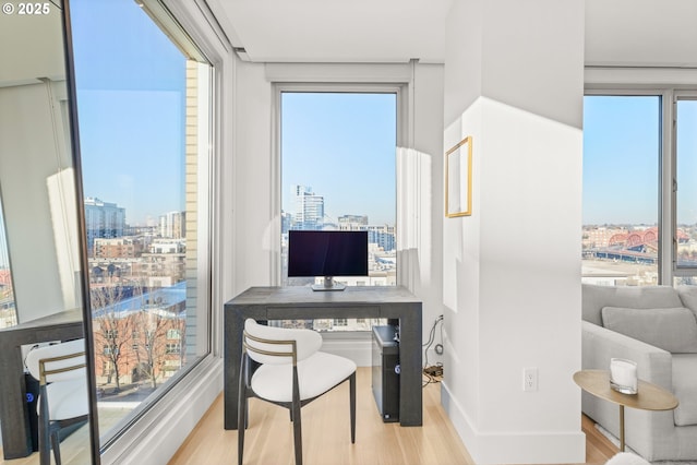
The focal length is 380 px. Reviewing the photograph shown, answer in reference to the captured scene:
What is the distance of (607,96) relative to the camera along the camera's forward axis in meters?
3.44

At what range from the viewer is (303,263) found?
2.81 m

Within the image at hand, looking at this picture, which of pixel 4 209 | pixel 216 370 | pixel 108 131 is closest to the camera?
pixel 4 209

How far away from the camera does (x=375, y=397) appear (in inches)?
105

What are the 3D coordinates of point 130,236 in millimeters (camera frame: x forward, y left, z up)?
(1816, 1048, -19)

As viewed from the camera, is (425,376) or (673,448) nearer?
(673,448)

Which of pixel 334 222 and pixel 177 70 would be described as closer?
pixel 177 70

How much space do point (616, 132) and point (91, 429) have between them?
4234mm

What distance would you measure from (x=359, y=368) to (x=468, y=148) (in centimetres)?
213

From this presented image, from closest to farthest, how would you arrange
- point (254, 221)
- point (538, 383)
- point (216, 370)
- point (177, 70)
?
point (538, 383)
point (177, 70)
point (216, 370)
point (254, 221)

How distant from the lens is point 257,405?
263 centimetres

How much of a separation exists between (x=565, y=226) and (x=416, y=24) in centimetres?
169

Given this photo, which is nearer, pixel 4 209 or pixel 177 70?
pixel 4 209

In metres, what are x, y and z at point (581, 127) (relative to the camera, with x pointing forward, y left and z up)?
(2.00, -1.24, 0.56)

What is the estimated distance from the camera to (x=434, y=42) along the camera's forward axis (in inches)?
113

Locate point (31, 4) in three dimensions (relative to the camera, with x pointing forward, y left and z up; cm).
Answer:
(114, 96, 69)

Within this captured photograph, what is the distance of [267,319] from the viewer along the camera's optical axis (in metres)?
2.37

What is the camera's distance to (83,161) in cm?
147

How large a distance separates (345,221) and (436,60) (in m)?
1.57

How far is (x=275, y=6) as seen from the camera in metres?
2.44

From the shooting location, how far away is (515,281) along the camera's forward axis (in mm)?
1966

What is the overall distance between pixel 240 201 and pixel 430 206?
5.46 feet

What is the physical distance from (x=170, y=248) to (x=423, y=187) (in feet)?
6.79
